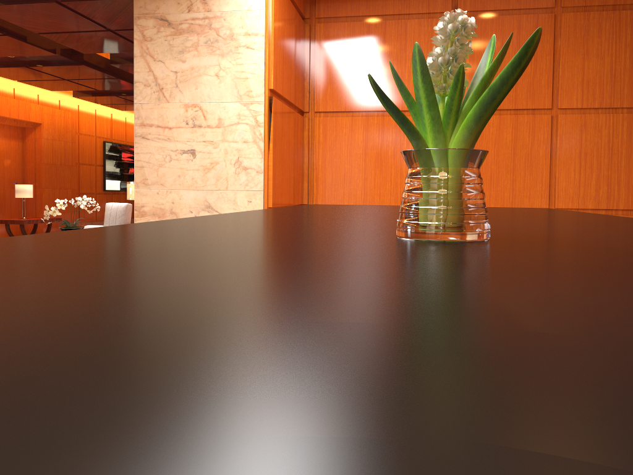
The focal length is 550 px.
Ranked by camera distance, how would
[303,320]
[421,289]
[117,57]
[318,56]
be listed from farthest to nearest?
[117,57] → [318,56] → [421,289] → [303,320]

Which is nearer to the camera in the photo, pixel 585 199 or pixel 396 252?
pixel 396 252

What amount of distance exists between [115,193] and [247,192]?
46.2ft

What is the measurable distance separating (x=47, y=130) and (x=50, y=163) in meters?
0.81

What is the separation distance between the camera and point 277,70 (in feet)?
12.5

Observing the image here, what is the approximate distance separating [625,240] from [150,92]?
11.9 ft

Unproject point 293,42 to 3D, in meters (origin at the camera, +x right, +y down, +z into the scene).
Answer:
(-0.18, -1.35, 4.27)

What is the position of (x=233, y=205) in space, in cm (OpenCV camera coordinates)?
(-56, -7, 373)

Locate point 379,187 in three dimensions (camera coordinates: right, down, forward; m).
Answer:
(0.53, -0.24, 4.66)

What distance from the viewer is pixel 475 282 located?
32 centimetres

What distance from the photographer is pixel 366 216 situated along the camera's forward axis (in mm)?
1201

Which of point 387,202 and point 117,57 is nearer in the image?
point 387,202

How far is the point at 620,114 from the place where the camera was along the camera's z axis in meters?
4.31

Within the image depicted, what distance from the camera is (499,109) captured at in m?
4.49

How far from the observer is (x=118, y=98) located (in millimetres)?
12528

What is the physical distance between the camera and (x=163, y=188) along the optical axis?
150 inches

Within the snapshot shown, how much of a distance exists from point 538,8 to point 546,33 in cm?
21

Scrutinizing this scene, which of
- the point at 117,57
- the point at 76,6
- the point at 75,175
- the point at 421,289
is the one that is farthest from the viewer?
the point at 75,175

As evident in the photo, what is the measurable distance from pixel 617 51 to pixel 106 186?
14.4 meters

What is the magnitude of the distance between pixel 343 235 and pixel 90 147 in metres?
16.0

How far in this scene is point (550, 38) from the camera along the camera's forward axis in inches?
172

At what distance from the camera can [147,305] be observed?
0.81 ft

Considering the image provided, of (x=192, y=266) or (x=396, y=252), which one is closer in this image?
(x=192, y=266)
